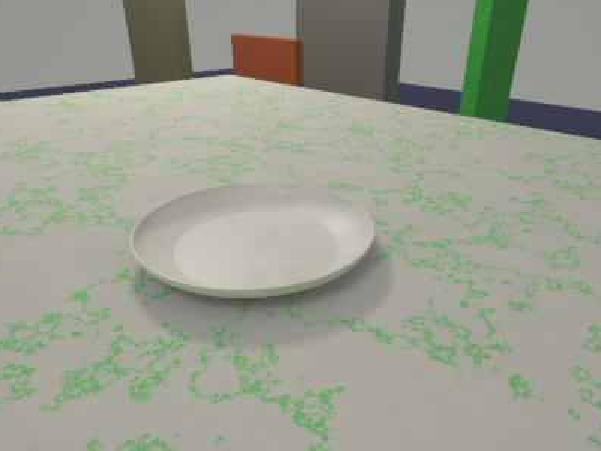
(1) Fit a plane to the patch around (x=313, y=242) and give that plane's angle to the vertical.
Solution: 90 degrees
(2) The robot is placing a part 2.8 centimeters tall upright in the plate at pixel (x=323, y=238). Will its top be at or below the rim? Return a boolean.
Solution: false
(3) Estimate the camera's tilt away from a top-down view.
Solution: 64 degrees
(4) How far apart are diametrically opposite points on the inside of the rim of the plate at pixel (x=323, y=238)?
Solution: 18.9 centimeters
